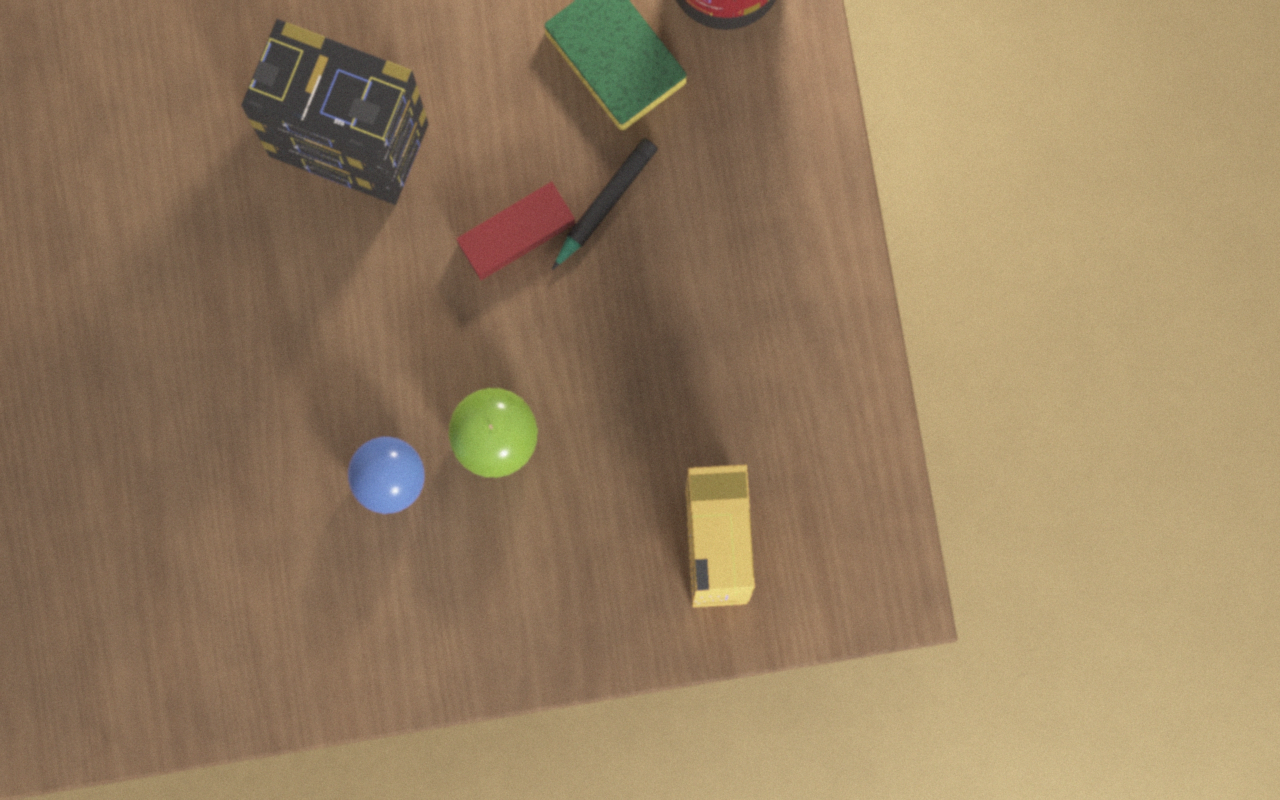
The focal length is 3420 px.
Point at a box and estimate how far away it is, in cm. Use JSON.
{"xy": [336, 111], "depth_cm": 241.7}
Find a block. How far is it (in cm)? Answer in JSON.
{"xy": [516, 230], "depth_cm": 257.1}
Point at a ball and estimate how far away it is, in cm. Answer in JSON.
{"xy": [386, 475], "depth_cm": 251.4}
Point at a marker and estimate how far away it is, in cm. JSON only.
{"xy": [607, 199], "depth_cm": 258.3}
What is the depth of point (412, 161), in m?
2.594
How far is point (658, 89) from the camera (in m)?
2.581
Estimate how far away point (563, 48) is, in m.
2.585
